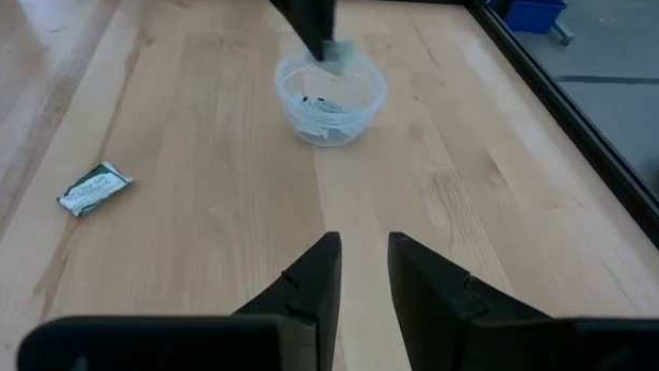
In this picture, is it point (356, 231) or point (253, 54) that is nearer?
point (356, 231)

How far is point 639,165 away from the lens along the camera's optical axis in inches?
68.53

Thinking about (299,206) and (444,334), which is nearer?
(444,334)

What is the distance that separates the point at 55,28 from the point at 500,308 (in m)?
0.544

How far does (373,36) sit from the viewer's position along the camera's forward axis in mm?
492

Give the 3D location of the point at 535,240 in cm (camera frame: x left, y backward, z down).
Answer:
(-18.4, -30.6, 4.9)

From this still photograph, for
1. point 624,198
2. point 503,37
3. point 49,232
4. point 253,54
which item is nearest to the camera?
point 49,232

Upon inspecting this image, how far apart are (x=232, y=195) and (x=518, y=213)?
262 millimetres

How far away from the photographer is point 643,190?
33.8 cm

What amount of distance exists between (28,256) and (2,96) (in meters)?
0.193

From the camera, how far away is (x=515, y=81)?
1.529 ft

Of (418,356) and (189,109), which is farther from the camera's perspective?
(189,109)

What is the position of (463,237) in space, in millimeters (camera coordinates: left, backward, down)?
(-116, -299, 45)

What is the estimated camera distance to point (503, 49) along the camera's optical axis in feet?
1.668

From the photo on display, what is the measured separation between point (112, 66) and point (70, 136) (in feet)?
0.367

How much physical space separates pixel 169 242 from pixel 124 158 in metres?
0.100

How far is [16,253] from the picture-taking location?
9.55 inches

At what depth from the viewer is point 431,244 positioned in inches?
11.43

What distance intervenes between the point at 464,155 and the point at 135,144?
323 millimetres

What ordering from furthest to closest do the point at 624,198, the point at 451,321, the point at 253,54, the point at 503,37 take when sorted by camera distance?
the point at 503,37
the point at 253,54
the point at 624,198
the point at 451,321

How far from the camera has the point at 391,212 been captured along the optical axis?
30.6cm

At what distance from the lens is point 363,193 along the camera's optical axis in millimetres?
314

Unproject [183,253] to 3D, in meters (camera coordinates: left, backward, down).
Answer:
(0.109, -0.258, 0.051)
